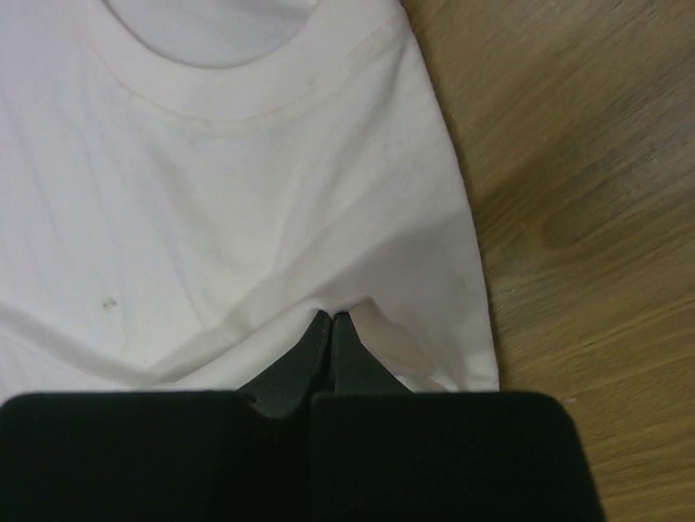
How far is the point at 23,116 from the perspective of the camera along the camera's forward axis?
0.797 feet

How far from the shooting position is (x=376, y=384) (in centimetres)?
8.3

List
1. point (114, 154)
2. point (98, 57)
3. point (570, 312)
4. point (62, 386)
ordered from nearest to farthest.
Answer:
point (570, 312) < point (98, 57) < point (114, 154) < point (62, 386)

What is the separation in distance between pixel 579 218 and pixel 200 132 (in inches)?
6.50

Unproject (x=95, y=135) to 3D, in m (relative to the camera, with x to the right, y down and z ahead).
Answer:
(-0.137, -0.069, 0.226)

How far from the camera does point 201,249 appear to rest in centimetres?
22.8

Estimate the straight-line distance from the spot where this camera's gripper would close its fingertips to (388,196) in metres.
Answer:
0.057

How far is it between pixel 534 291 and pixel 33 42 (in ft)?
0.892

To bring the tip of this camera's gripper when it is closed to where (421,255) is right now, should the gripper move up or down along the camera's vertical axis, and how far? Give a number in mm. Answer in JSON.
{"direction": "up", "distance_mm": 23}

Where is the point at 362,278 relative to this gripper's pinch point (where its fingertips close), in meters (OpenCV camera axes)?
(0.011, -0.013, 0.046)

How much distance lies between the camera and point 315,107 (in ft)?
0.558

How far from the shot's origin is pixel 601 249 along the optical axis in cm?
15.2

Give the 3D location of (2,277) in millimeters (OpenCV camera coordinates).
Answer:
(-270, 11, 326)

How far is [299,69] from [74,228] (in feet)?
0.625

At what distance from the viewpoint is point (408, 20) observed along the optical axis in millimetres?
147

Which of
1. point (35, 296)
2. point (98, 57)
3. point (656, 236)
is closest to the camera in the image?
point (656, 236)

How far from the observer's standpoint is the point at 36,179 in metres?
0.261

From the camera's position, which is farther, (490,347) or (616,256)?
(490,347)

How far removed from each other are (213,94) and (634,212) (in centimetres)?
17.3

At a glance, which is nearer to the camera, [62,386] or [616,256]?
[616,256]

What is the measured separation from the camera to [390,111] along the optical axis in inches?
6.29

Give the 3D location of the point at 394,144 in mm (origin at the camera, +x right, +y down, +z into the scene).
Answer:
(17, -46, 165)

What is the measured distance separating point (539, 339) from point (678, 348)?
4.7cm

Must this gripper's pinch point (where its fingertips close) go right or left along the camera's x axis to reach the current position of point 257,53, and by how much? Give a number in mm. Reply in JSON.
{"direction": "left", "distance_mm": 31}

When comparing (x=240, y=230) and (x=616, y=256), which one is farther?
(x=240, y=230)

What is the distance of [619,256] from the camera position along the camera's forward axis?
0.493ft

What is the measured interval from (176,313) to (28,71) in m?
0.153
